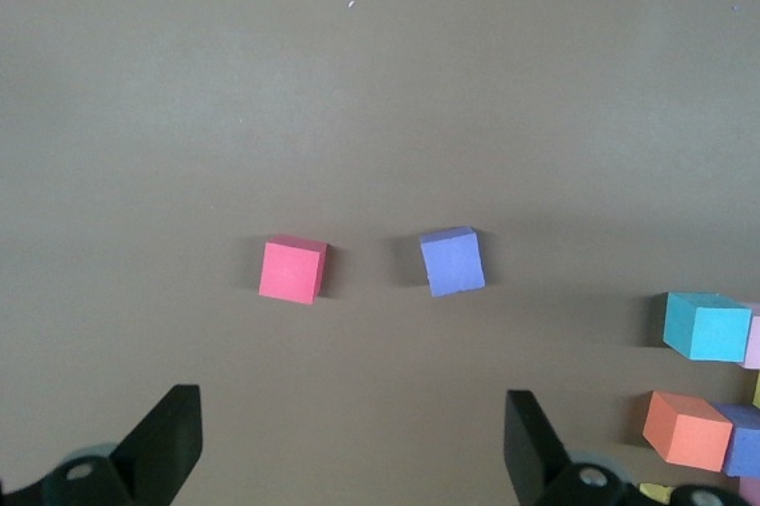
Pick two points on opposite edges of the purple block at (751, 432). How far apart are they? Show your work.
Actual size ≈ 8.1 cm
Edges: (746, 476), (754, 407)
Size in pixels = √((754 - 746)² + (476 - 407)²) = 69 px
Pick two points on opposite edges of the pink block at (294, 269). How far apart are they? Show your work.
Actual size ≈ 6.4 cm
Edges: (263, 264), (323, 274)
Size in pixels = √((323 - 263)² + (274 - 264)²) = 61 px
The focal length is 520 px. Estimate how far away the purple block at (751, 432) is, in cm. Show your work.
Distance from the camera = focal length × actual size / size in pixels = 520 × 8.1 / 69 = 61.0 cm
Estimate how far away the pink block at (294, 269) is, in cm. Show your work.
Distance from the camera = focal length × actual size / size in pixels = 520 × 6.4 / 61 = 54.6 cm
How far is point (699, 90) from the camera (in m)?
0.575
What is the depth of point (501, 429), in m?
0.636
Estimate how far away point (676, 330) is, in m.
0.584
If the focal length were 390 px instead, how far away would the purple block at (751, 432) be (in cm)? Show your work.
Distance from the camera = focal length × actual size / size in pixels = 390 × 8.1 / 69 = 45.8 cm
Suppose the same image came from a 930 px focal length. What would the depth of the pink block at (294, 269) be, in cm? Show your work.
Distance from the camera = focal length × actual size / size in pixels = 930 × 6.4 / 61 = 97.6 cm
